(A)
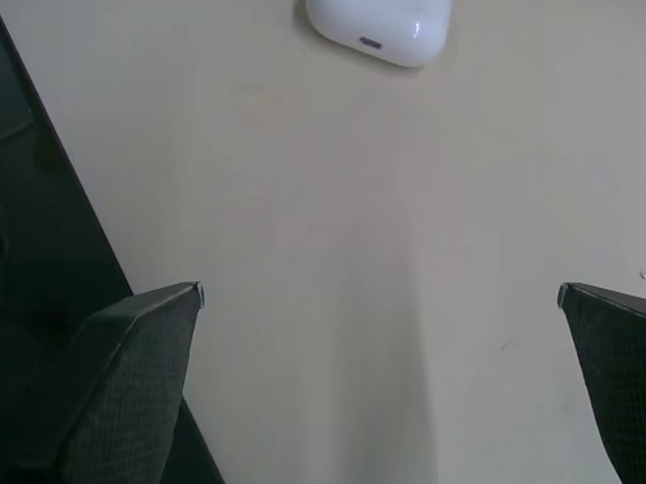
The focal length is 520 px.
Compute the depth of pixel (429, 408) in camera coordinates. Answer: 0.148 meters
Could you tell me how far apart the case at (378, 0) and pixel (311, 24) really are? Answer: 0.027 meters
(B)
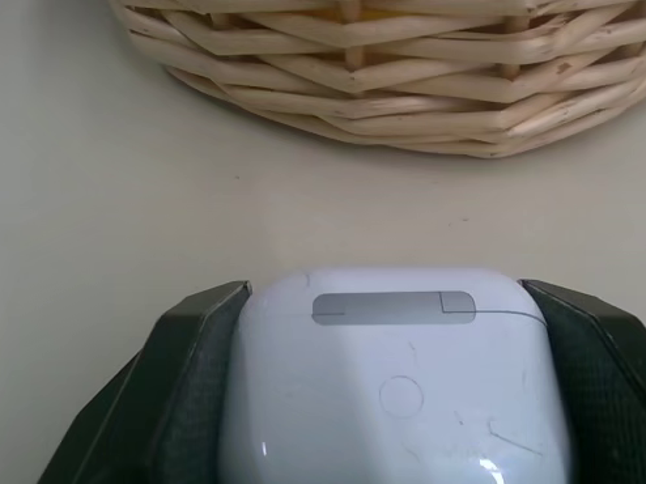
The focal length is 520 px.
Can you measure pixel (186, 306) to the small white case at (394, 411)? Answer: 0.034 meters
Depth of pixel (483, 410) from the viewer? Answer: 0.071 meters
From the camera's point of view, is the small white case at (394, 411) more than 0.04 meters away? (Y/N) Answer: Y
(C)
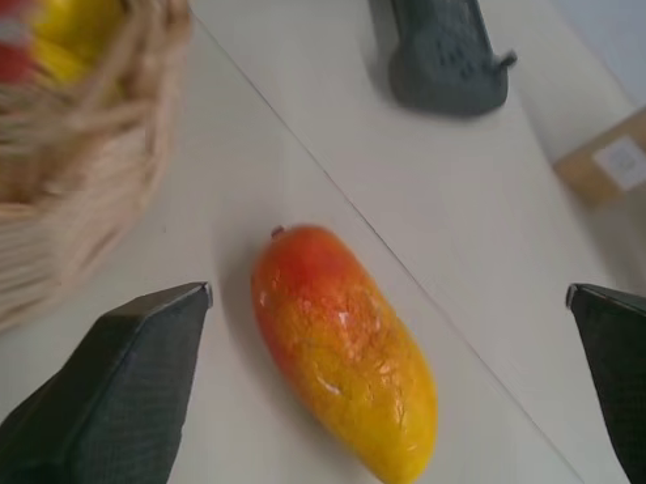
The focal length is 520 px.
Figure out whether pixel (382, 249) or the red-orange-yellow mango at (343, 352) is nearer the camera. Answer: the red-orange-yellow mango at (343, 352)
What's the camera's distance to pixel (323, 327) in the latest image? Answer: 0.204 meters
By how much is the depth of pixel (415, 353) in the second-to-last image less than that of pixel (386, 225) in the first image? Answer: 0.099 meters
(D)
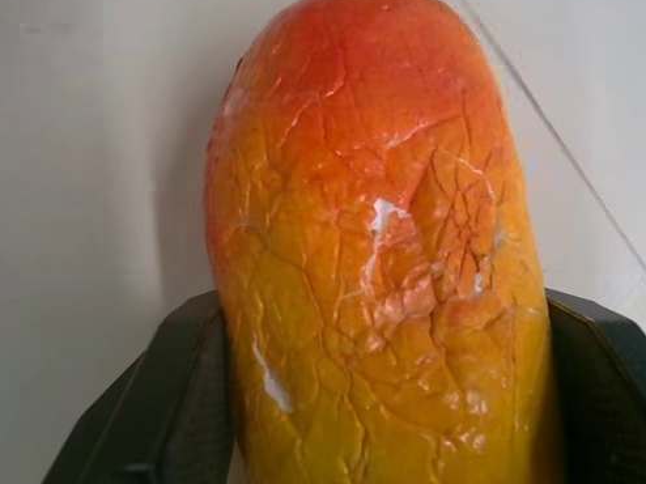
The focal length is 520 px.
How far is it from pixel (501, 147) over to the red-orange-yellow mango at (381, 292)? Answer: 0.028 meters
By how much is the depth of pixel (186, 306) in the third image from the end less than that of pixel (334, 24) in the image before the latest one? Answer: 0.278 meters
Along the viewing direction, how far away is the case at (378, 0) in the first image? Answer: 0.200 meters
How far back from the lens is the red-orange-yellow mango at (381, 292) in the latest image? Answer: 0.064 meters
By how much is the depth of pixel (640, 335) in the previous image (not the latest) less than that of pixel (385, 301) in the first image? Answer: 0.086 meters
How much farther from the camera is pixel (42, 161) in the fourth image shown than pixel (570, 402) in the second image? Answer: 0.031 meters
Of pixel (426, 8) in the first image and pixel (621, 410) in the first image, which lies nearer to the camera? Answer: pixel (621, 410) in the first image
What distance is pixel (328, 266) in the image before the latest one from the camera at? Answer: 0.216 meters
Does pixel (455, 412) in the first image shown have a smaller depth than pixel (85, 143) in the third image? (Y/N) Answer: N
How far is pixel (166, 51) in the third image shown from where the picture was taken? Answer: 0.137 meters
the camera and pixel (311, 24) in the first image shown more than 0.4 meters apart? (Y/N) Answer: N
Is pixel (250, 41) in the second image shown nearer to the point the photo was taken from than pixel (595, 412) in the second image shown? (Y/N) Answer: N
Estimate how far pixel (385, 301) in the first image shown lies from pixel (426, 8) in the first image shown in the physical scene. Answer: 0.119 meters
